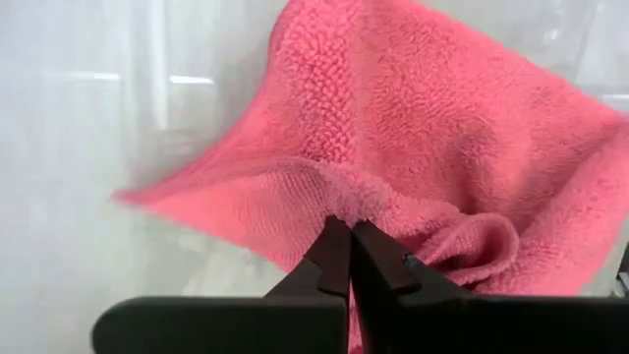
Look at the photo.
What depth would a depth sensor at the camera report for point (20, 86), in millimetres? Just the number.
123
How far away from the viewer does point (147, 82) sit, in millimetres? Just the number.
132
How far back from the lens is point (180, 16), in millimetres? Just the number.
129
What depth does the camera see point (71, 123) at, in millimetres? Just the number.
129
i need the depth for point (151, 40)
In millimetres, please. Just the number.
128
Work out how far point (364, 38) is from the camera's viewpoint. In millimetres, please. Just the number.
127
Camera-to-point (426, 224) range, in millimetres? Just the number.
123
